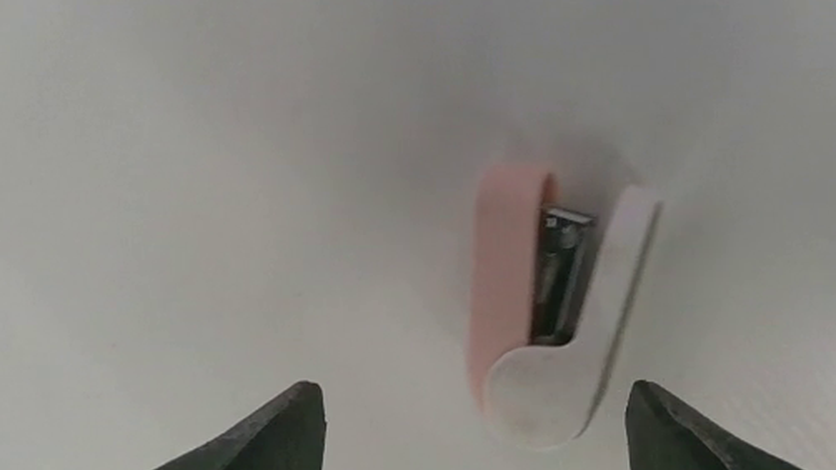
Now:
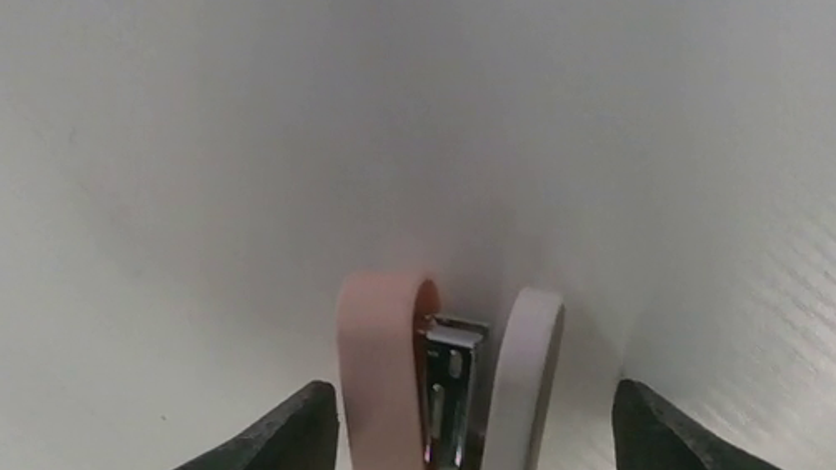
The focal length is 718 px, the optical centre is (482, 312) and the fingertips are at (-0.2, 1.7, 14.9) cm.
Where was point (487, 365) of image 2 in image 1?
[592, 244]
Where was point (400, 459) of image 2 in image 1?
[510, 317]
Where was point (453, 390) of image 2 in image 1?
[566, 258]
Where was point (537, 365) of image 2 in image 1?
[636, 244]
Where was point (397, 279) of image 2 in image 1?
[526, 170]
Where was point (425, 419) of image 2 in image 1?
[537, 282]
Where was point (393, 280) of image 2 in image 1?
[523, 171]
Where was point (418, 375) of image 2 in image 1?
[538, 241]
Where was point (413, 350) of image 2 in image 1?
[538, 218]
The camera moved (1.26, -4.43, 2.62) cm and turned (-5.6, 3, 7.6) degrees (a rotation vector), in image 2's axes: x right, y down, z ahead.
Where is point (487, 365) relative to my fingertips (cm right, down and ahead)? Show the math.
Match in image 1: (592, 244)
Lens distortion: small
Corrected for the turn = (592, 244) rotated by (5.6, -3, -7.6) degrees = (541, 161)
Parallax in y = 161 − 365 = -204 px
Pixels from centre = 161 − 312 = -151 px
Depth = (focal length × move down − pixels from centre × move ahead) ÷ parallax = (718 × (-4.43) − (-151) × 2.62) ÷ (-204) = (-3180.74 − (-395.62)) ÷ (-204) = -2785.12 ÷ (-204) = 13.7 cm
Right of the camera = (x − centre x) × depth ÷ focal length = (487 − 482) × 13.7 ÷ 718 = 0.1 cm
Down from the camera = (y − centre y) × depth ÷ focal length = (365 − 312) × 13.7 ÷ 718 = 1.0 cm
Offset = (right, down, depth) − fingertips = (0.1, 1.0, 13.7) − (-0.2, 1.7, 14.9) = (0.3, -0.7, -1.2) cm
Would the fingertips close on that exact spot? maybe
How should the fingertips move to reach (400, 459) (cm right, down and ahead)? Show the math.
Match in image 1: (510, 317)
Lens distortion: small
Corrected for the turn = (510, 317) rotated by (5.6, -3, -7.6) degrees = (468, 246)
Parallax in y = 246 − 459 = -213 px
Pixels from centre = 246 − 312 = -66 px
Depth = (focal length × move down − pixels from centre × move ahead) ÷ parallax = (718 × (-4.43) − (-66) × 2.62) ÷ (-213) = (-3180.74 − (-172.92)) ÷ (-213) = -3007.82 ÷ (-213) = 14.1 cm
Right of the camera = (x − centre x) × depth ÷ focal length = (400 − 482) × 14.1 ÷ 718 = -1.6 cm
Down from the camera = (y − centre y) × depth ÷ focal length = (459 − 312) × 14.1 ÷ 718 = 2.9 cm
Offset = (right, down, depth) − fingertips = (-1.6, 2.9, 14.1) − (-0.2, 1.7, 14.9) = (-1.4, 1.2, -0.8) cm
Would the fingertips close on that exact spot? yes
